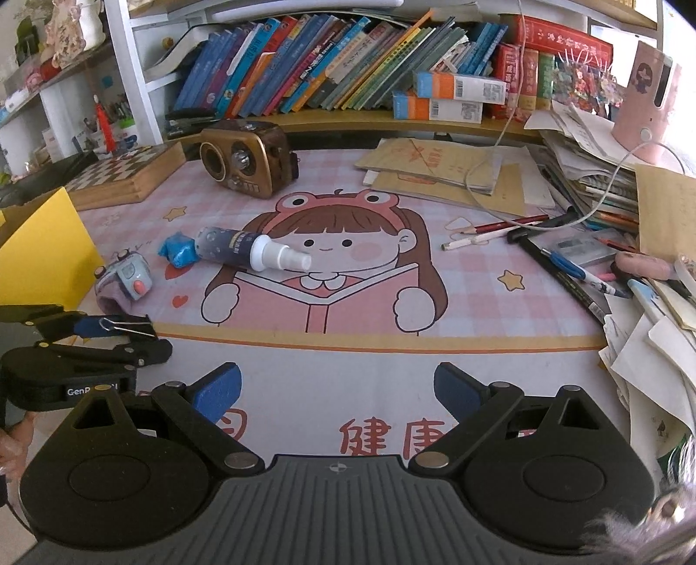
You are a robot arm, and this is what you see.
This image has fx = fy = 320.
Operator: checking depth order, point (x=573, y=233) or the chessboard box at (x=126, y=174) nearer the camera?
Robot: point (x=573, y=233)
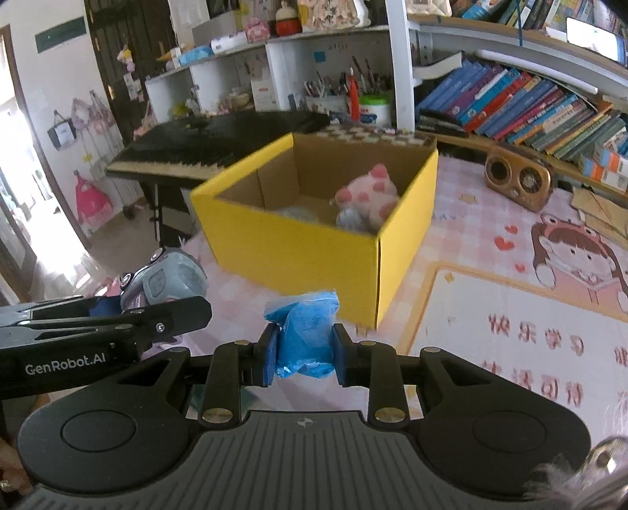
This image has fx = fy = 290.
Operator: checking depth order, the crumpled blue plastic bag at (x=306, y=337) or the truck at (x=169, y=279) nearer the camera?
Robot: the crumpled blue plastic bag
